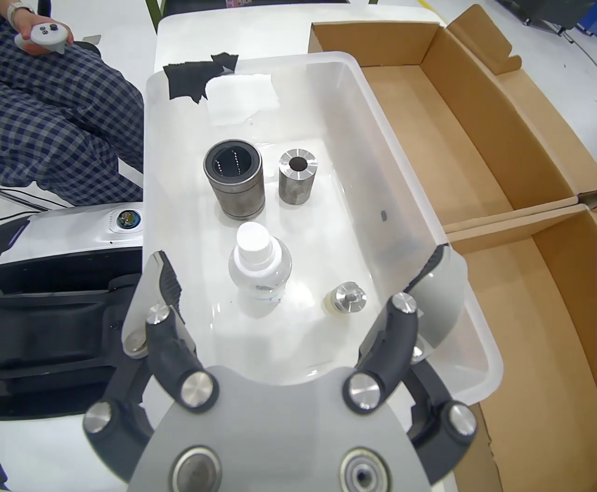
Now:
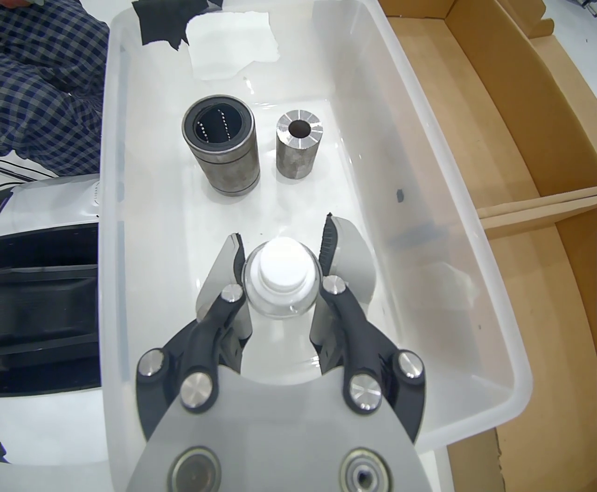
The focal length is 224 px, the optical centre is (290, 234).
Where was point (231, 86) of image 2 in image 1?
[241, 130]
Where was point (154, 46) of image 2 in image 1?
[179, 100]
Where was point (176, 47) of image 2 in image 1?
[197, 101]
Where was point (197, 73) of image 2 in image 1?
[212, 120]
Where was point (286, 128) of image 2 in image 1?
[287, 163]
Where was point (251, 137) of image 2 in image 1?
[259, 171]
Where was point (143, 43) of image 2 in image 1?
[170, 97]
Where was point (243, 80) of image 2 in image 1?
[250, 125]
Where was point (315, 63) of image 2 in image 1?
[310, 110]
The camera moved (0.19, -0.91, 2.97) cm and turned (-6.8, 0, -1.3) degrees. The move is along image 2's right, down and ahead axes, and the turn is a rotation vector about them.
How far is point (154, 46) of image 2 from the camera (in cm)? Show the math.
In image 1: (179, 100)
Lens distortion: too large to triangulate
Depth by eye: about 16.7 cm
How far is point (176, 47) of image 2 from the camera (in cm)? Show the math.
In image 1: (197, 101)
Lens distortion: too large to triangulate
Depth by eye: about 17.2 cm
